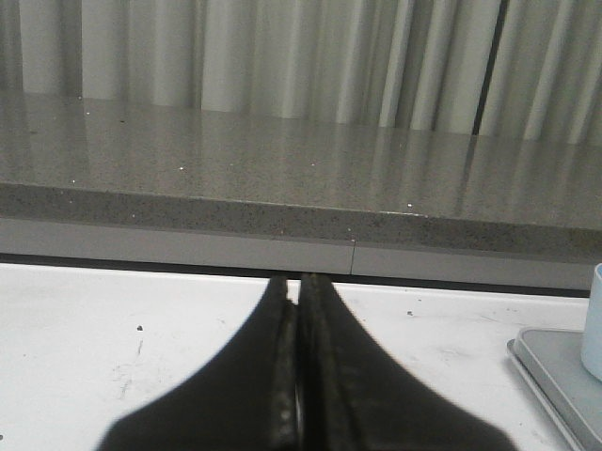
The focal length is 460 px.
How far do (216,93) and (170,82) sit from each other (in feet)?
0.348

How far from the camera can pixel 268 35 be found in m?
1.083

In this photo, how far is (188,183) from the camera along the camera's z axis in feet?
1.822

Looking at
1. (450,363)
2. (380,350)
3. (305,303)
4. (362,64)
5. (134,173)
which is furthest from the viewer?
(362,64)

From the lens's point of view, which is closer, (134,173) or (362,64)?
(134,173)

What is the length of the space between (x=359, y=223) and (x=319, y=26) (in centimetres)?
71.1

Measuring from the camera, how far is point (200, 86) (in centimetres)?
110.3

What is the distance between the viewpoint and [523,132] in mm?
1167

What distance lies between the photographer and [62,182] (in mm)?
515

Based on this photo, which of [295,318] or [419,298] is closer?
[295,318]

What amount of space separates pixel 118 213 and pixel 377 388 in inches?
19.45

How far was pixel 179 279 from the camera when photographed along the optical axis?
527 millimetres

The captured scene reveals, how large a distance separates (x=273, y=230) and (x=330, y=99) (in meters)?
0.674

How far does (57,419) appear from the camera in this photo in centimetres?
32.6

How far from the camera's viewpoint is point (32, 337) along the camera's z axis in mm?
408

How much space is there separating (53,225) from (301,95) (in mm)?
716

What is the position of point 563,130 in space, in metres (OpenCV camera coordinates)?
(0.665, -0.189, 1.181)

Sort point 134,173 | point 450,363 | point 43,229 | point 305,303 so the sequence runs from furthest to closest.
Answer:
point 134,173
point 43,229
point 450,363
point 305,303

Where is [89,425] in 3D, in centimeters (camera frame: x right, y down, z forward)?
(-14.8, 15.4, 32.4)

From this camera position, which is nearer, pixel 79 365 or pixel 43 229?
pixel 79 365

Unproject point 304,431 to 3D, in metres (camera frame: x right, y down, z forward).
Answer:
(0.000, 0.041, 0.085)

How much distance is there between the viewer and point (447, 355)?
442 millimetres

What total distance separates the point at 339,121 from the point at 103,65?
1.816 ft
